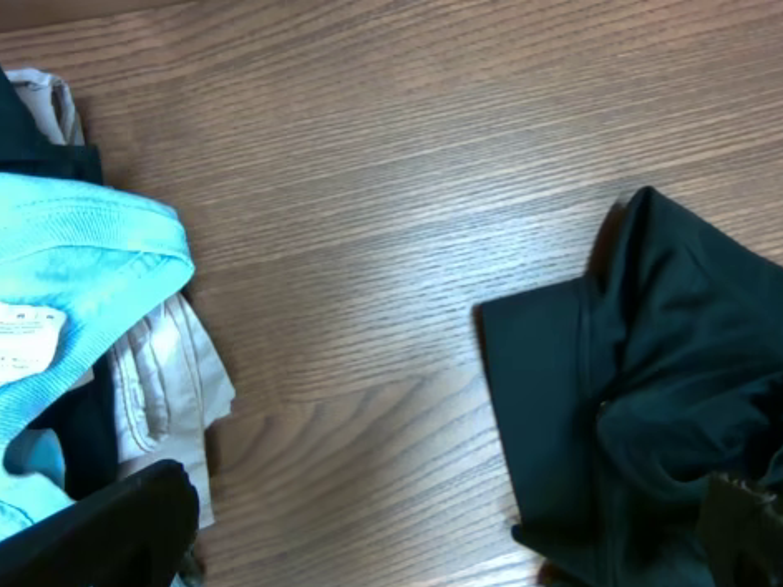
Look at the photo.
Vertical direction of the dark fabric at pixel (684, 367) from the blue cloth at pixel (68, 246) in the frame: down
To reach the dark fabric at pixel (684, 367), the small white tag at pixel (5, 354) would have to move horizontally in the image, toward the right.
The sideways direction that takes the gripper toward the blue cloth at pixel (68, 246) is left.
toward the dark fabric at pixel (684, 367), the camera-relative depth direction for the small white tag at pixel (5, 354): farther
